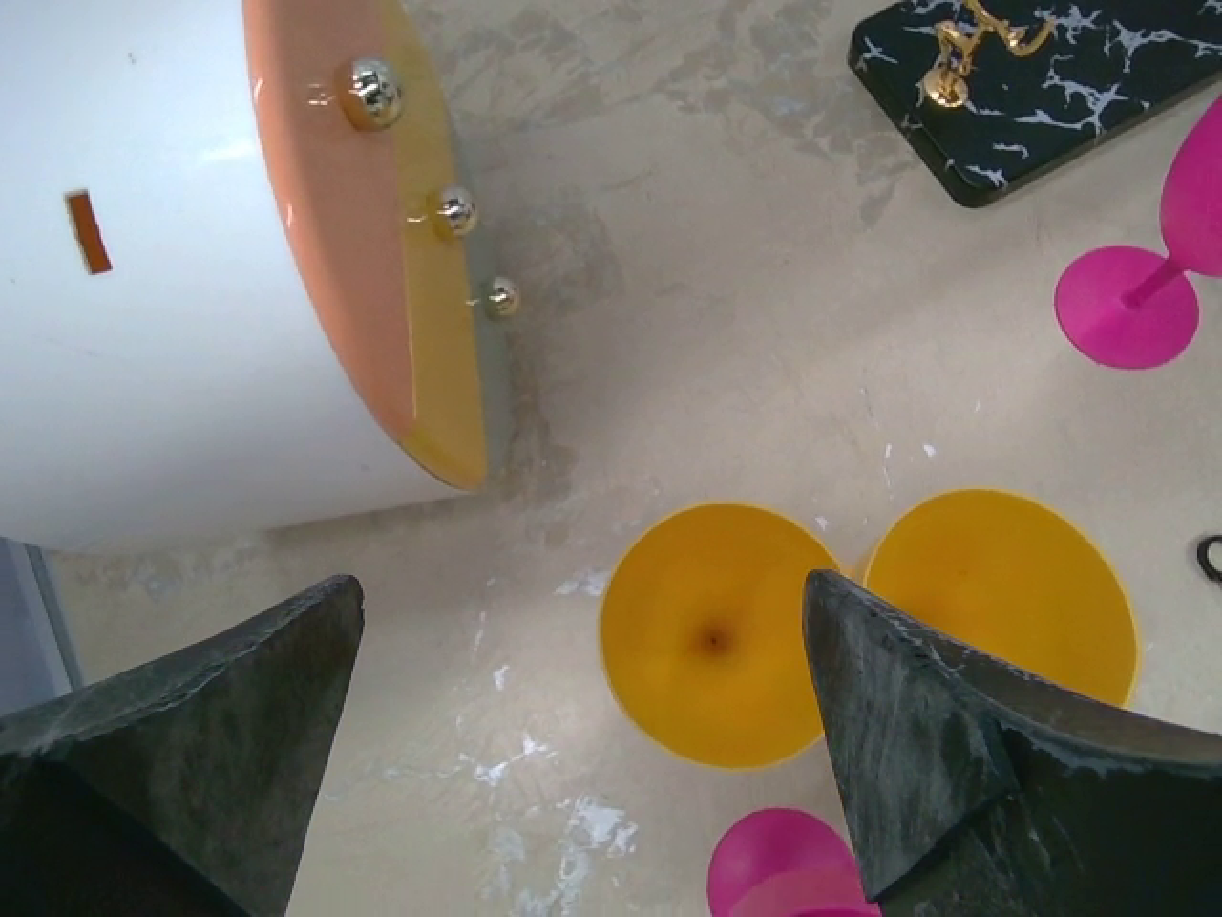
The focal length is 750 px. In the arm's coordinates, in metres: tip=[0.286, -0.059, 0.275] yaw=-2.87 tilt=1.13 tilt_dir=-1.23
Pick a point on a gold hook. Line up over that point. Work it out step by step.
Gold hook: at (944, 85)
Going straight down, the gripper lands at: (642, 635)
Gap right in the picture ≈ 0.174 m
Gap up in the picture ≈ 0.320 m
Picture right, in the arm's axes = (cos(yaw), sin(yaw)) = (cos(-2.87), sin(-2.87)) = (-0.963, -0.268)
Picture up, in the arm's axes = (-sin(yaw), cos(yaw)) = (0.268, -0.963)
Move = gap right · picture right + gap up · picture up = 0.174 · (-0.963, -0.268) + 0.320 · (0.268, -0.963) = (-0.082, -0.355) m
Goal = tip + move = (0.286, -0.059) + (-0.082, -0.355) = (0.204, -0.414) m
Distance to move = √((-0.082)² + (-0.355)²) = 0.364 m
Lined up before the move (within 0.02 m)? 0.364 ≥ 0.02, so no
